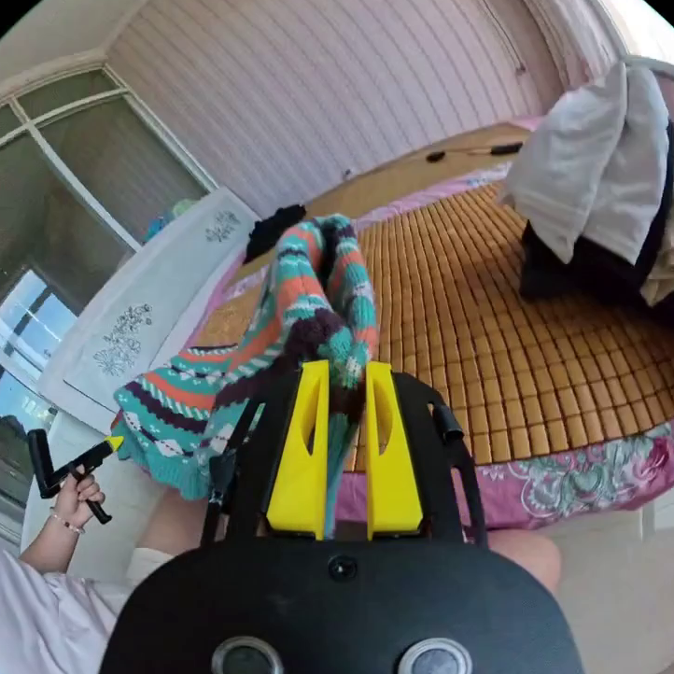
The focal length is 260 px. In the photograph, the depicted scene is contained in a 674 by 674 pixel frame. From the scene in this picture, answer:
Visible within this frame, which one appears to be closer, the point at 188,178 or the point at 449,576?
the point at 449,576

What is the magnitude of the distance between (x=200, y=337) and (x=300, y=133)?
1.695m

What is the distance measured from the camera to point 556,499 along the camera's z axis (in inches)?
8.53

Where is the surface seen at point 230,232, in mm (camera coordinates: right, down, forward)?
(-862, -853, 1953)

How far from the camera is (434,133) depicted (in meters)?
1.539

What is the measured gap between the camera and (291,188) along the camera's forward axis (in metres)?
2.062

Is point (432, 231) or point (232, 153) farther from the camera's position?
point (232, 153)

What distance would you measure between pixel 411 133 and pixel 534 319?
192.0 cm

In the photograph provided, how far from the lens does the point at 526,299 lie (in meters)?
0.406

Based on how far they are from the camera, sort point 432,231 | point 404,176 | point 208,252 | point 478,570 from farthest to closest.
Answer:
point 208,252, point 404,176, point 432,231, point 478,570

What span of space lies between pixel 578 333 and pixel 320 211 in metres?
1.624

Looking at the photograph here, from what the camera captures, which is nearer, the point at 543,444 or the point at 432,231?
the point at 543,444

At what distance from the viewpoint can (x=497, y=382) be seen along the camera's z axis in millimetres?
347

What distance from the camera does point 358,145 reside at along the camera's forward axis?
1726 mm

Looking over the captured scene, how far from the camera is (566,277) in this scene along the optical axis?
356mm

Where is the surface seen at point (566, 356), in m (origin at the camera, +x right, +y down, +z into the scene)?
(0.345, 0.020, 0.303)

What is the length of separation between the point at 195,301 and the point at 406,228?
135.8 centimetres

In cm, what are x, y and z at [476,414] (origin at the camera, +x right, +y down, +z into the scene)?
(20.3, 10.8, 33.6)

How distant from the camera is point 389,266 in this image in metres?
0.726

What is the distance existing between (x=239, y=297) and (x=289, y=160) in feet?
4.470

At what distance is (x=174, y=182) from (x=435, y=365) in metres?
2.589

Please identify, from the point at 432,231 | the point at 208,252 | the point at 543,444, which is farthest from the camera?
the point at 208,252

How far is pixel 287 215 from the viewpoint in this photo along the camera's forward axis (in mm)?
1877
